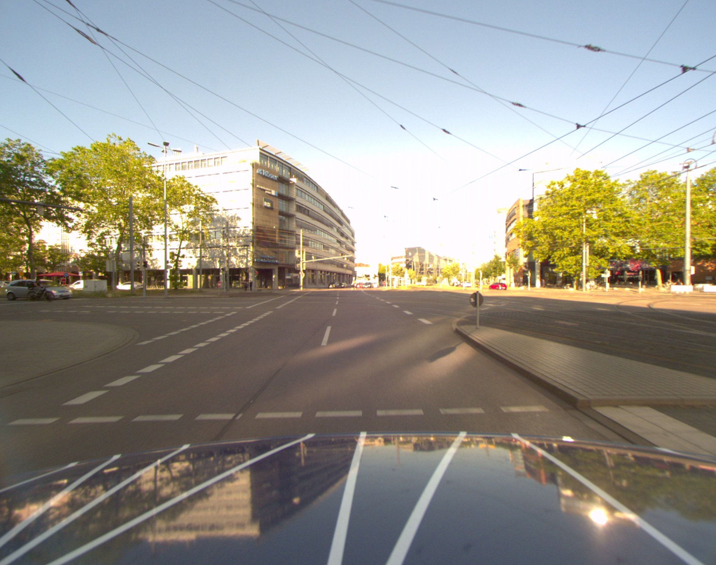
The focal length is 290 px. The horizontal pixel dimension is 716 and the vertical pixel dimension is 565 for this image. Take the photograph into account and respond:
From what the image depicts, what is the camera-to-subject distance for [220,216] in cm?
5266

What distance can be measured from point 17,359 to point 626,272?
96060 mm

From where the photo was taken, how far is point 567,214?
4777 centimetres

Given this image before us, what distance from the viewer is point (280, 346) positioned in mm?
7605

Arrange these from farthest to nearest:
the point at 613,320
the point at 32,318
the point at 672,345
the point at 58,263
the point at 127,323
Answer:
the point at 58,263 → the point at 32,318 → the point at 127,323 → the point at 613,320 → the point at 672,345

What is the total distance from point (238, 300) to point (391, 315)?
14.9 m

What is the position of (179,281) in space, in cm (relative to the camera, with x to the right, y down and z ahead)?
(-2309, -13, 3870)

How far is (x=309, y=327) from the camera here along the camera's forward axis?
415 inches

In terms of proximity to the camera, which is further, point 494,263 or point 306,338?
point 494,263

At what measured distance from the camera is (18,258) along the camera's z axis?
5434cm

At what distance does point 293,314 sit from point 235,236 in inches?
1692

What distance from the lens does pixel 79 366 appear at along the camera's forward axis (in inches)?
248

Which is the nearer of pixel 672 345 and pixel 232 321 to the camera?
pixel 672 345

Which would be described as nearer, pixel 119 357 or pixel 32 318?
pixel 119 357

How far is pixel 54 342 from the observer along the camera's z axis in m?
8.53

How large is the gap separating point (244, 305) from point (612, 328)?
1855 centimetres

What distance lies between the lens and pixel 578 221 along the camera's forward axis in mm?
44993

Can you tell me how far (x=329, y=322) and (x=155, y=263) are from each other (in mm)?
58882

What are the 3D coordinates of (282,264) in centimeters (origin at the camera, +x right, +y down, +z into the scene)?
(-1463, -349, 5715)

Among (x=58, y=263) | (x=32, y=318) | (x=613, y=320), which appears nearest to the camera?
(x=613, y=320)

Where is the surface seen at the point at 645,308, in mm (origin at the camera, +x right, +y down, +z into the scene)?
(16010, 1458, 16058)

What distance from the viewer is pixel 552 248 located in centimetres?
5225

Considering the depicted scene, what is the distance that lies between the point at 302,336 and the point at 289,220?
53942mm
